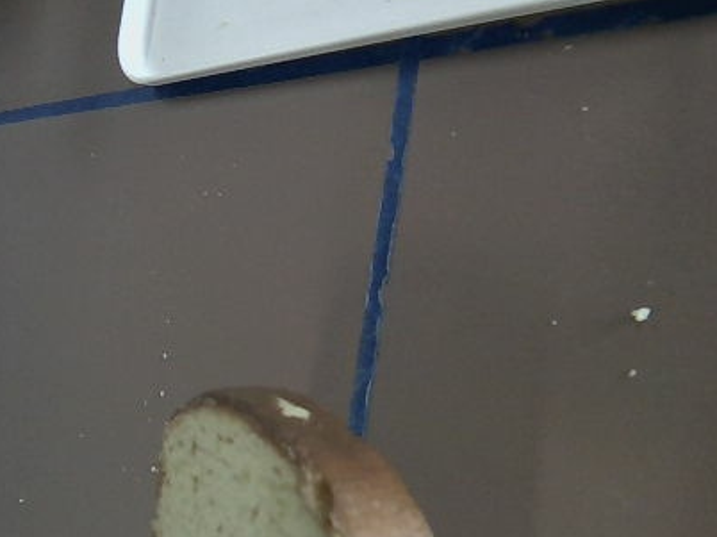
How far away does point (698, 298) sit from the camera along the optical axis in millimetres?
267

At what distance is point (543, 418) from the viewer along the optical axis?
0.952 ft

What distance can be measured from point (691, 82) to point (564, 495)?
141 millimetres

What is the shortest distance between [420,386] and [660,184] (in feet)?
0.369

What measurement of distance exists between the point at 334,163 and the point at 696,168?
5.99 inches

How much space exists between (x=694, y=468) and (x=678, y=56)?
132 millimetres

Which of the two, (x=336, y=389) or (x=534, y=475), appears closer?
(x=534, y=475)

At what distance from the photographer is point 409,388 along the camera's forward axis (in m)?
0.325

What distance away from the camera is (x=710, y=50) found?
27.7cm

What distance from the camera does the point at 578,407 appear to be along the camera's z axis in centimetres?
28.3

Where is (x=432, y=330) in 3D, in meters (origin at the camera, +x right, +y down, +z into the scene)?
(0.028, 0.024, 0.323)

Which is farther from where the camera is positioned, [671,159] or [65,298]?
[65,298]

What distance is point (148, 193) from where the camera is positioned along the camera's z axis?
45.2 cm

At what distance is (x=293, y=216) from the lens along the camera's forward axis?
1.244 feet

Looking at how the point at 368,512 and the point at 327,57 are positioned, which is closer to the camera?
the point at 368,512

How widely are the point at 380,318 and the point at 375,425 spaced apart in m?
0.043

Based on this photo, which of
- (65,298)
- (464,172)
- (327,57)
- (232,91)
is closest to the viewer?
(464,172)

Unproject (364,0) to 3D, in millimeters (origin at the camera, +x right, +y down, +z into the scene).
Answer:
(2, -119, 370)

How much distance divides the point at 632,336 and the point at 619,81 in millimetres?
88

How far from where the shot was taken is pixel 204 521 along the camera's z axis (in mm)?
172

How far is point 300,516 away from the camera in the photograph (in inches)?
5.90

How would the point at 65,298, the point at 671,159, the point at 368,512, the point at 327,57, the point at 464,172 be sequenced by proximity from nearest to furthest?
the point at 368,512 < the point at 671,159 < the point at 464,172 < the point at 327,57 < the point at 65,298

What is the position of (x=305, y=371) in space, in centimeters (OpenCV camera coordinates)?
(-2.3, 4.5, 35.8)
